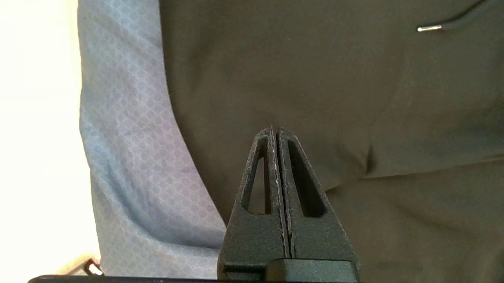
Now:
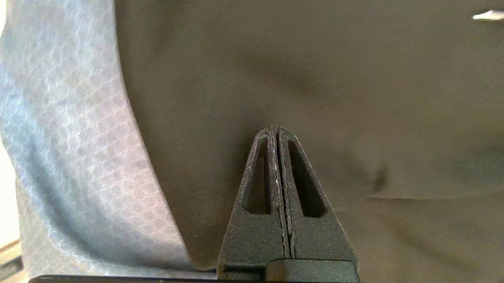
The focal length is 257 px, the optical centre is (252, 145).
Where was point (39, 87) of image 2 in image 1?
[111, 125]
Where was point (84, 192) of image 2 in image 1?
[147, 196]
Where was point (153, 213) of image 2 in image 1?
[198, 206]
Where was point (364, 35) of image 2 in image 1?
[333, 56]
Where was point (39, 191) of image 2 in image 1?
[118, 197]
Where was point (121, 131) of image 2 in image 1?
[170, 147]
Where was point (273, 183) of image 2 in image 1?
on the gripper
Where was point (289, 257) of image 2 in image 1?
on the gripper
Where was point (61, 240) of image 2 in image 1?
[137, 229]
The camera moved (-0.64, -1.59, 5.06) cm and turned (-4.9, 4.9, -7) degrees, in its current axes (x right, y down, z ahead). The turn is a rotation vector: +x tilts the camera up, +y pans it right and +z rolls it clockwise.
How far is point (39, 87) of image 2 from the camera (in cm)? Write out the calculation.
Match in image 1: (111, 125)
Lens distortion: small
Corrected for the turn = (111, 125) rotated by (4.9, -4.9, 7) degrees = (84, 81)
Shift in x = 84 - 39 = 45 px
Pixels from centre = 84 - 252 = -168 px
Depth = (focal length × move right - pixels from centre × move ahead) / shift = (257 × (-0.64) - (-168) × 5.06) / 45 = (-164.48 - (-850.08)) / 45 = 685.6 / 45 = 15.2 cm
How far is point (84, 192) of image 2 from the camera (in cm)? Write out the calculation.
Match in image 1: (147, 196)
Lens distortion: small
Corrected for the turn = (147, 196) rotated by (4.9, -4.9, 7) degrees = (117, 160)
Shift in x = 117 - 84 = 33 px
Pixels from centre = 117 - 252 = -135 px
Depth = (focal length × move right - pixels from centre × move ahead) / shift = (257 × (-0.64) - (-135) × 5.06) / 33 = (-164.48 - (-683.1)) / 33 = 518.62 / 33 = 15.7 cm
